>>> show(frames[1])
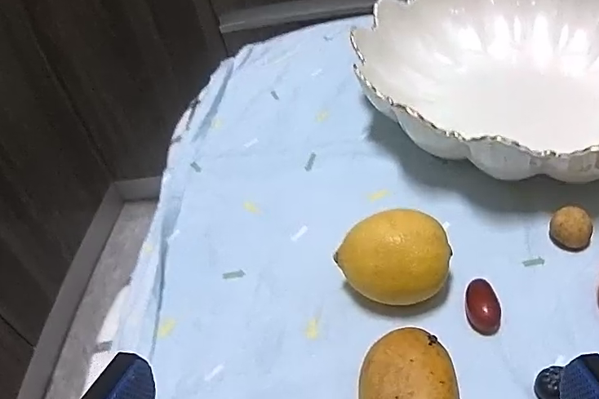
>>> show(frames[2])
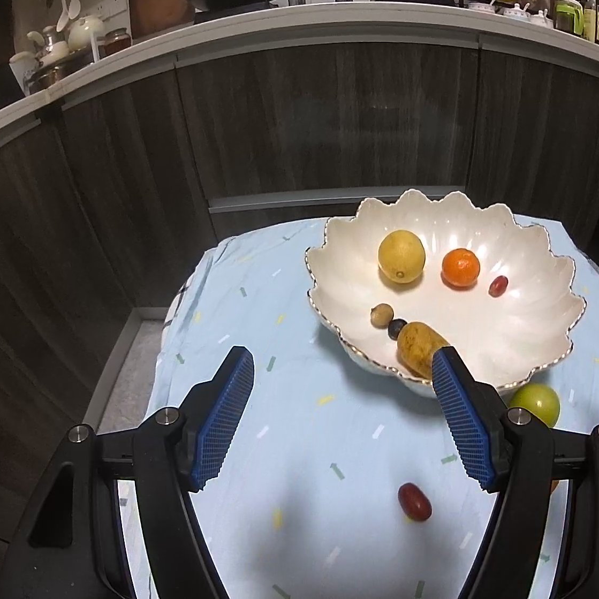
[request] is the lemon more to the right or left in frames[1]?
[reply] right
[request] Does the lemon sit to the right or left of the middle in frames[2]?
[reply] right
